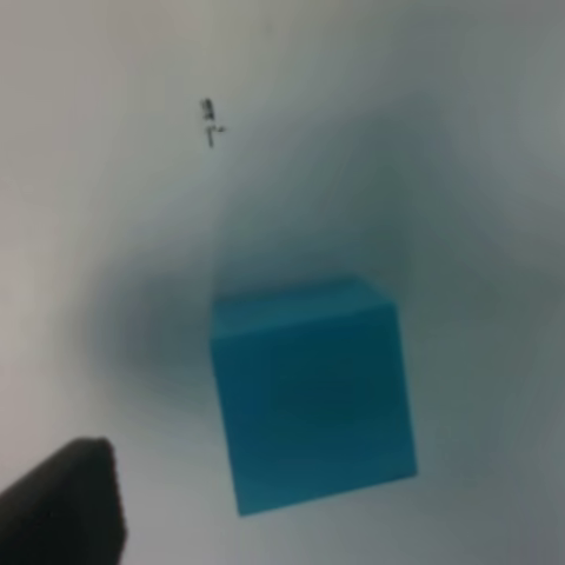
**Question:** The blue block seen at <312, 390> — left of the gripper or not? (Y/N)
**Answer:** Y

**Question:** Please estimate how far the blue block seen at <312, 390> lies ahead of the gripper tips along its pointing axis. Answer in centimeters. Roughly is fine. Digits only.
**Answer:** 3

